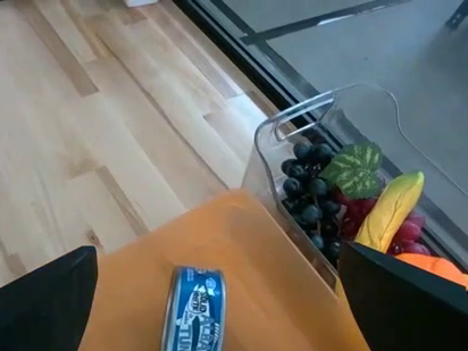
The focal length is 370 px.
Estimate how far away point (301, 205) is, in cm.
34.6
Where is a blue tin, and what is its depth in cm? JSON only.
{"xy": [192, 334], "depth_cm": 22.2}
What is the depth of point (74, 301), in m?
0.090
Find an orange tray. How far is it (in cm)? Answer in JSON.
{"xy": [291, 329], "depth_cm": 31.8}
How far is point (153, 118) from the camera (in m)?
0.420
